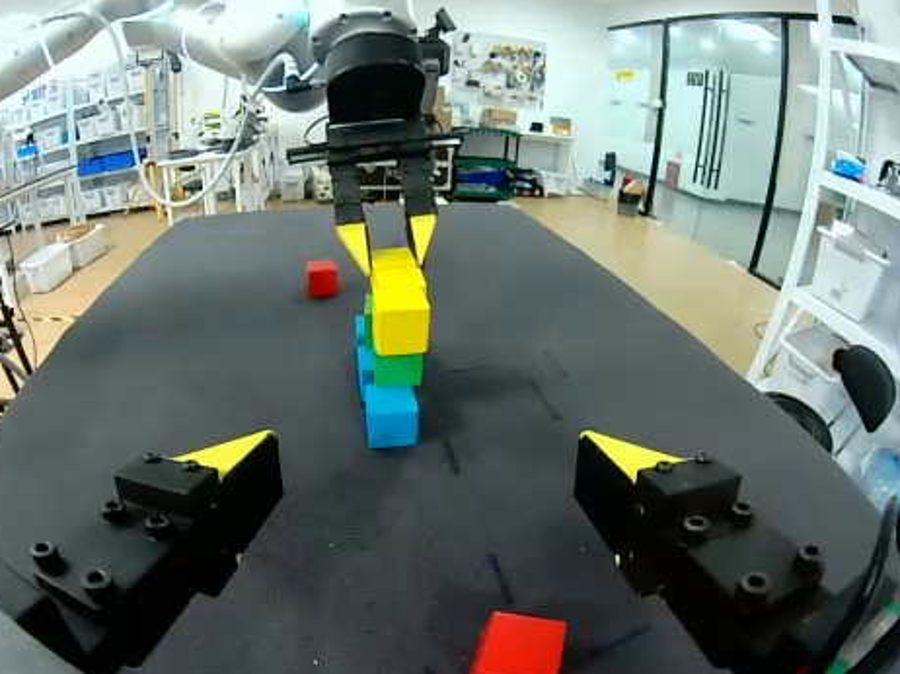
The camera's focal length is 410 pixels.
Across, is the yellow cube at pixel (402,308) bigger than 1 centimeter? Yes.
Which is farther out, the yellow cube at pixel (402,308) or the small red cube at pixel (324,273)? small red cube
